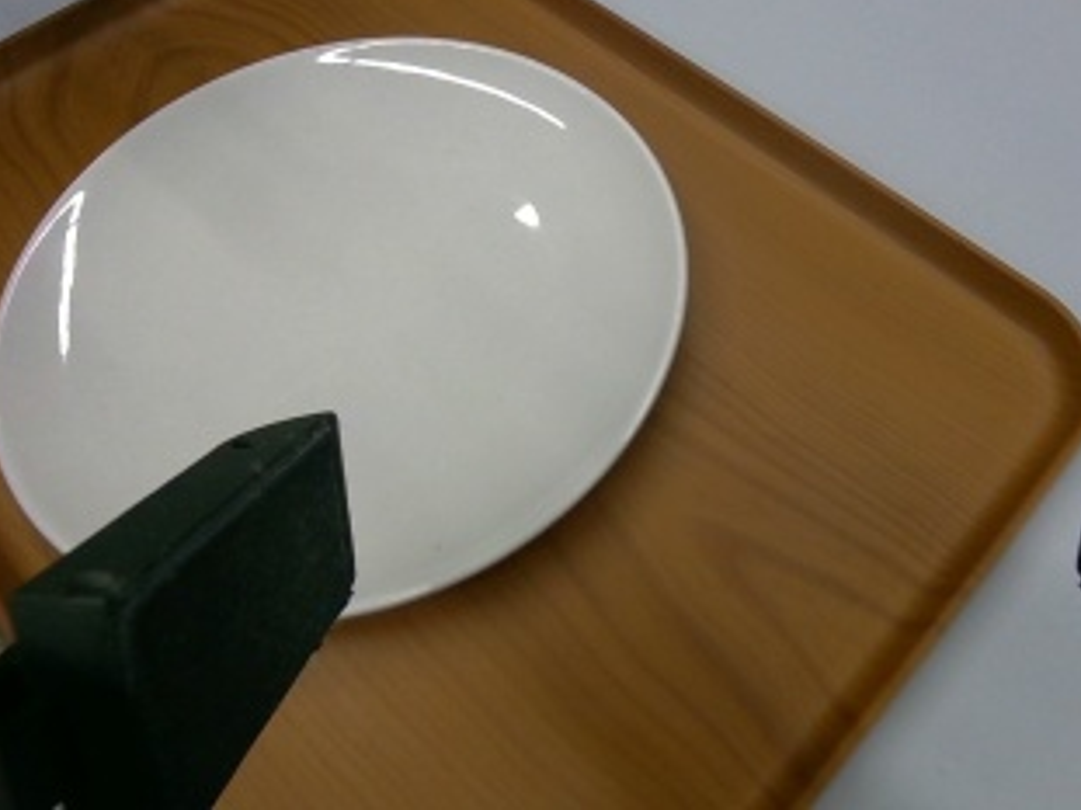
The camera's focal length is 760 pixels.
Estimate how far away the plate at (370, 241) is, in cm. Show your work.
Actual size ~ 20.2 cm
Opposite edges: (27, 241), (658, 385)
Size in the image = sqrt((658 - 27)**2 + (385 - 241)**2) = 647 px
Distance from the camera = focal length * actual size / size in the image = 760 * 20.2 / 647 = 23.7 cm
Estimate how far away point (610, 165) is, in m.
0.246
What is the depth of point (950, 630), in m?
0.196
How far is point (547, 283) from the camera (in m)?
0.241
